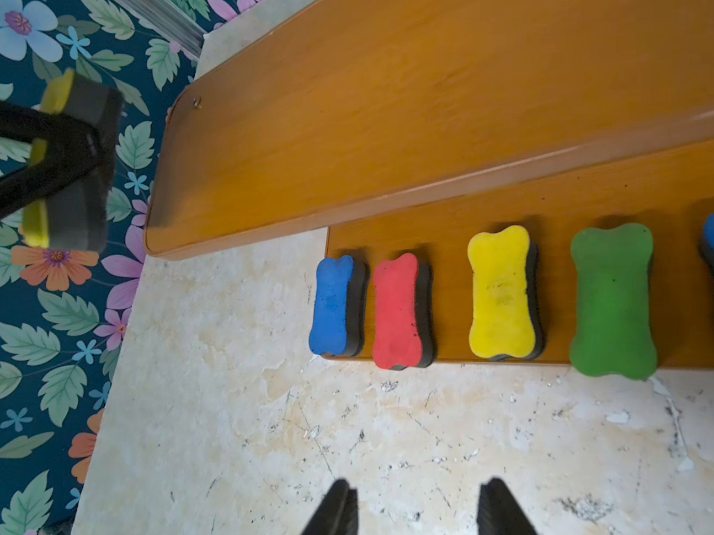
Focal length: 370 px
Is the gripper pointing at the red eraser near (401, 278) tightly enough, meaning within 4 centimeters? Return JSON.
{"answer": true}
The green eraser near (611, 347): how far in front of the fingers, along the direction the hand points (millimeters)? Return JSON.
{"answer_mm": 83}
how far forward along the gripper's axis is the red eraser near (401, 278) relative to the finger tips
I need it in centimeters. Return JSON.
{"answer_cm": 16.2}
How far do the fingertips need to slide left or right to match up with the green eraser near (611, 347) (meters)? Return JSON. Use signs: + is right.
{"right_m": 0.096}
